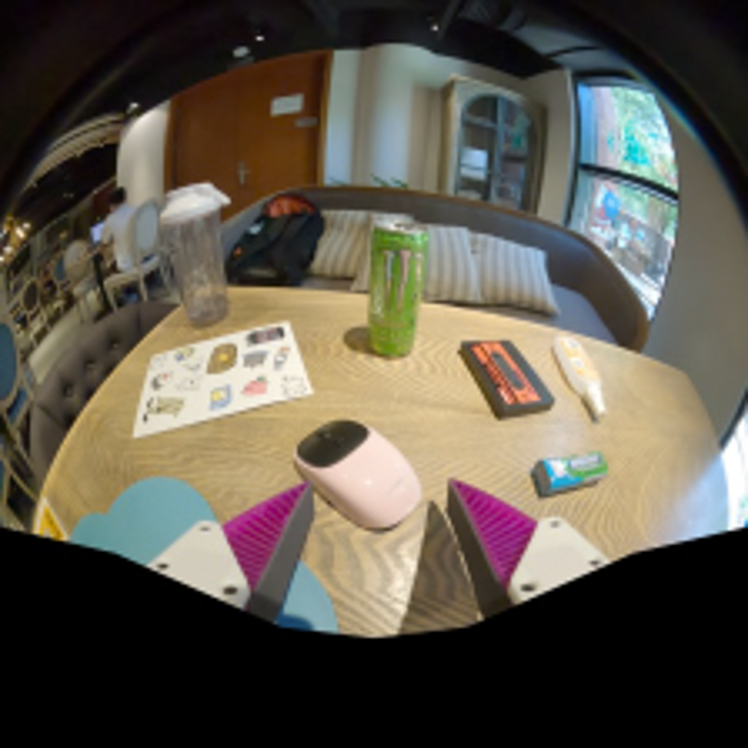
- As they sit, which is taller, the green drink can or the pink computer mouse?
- The green drink can
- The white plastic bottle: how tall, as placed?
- About 2.3cm
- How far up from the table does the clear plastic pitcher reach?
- About 20.2cm
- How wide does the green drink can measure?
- About 5.2cm
